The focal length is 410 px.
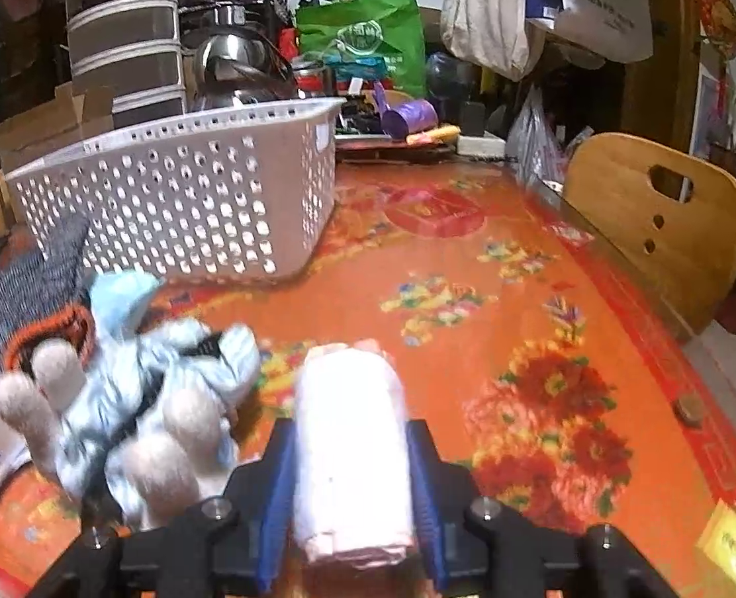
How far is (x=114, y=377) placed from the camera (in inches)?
5.21

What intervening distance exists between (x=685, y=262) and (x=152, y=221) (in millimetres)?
693

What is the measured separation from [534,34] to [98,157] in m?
0.841

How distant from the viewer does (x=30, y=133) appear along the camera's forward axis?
46.2cm

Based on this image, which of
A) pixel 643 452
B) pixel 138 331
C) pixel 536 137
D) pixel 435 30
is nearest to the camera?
pixel 643 452

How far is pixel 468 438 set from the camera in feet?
0.586

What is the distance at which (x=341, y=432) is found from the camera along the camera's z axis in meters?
0.101

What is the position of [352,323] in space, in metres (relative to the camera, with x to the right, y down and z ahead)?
(-0.010, 0.015, 0.260)

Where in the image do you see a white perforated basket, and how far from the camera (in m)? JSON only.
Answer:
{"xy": [195, 208], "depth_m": 0.256}

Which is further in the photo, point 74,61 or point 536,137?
point 536,137

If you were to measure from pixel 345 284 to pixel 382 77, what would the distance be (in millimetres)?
993

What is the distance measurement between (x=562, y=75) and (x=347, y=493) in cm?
104.7

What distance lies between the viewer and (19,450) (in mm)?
143

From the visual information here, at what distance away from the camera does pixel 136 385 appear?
0.133 m

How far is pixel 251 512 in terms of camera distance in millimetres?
72

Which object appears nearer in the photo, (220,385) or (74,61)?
(220,385)

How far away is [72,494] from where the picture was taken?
0.369ft

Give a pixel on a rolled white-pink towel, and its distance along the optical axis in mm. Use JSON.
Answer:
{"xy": [353, 399], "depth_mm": 109}

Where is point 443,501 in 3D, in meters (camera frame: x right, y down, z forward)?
(0.016, 0.042, 0.077)
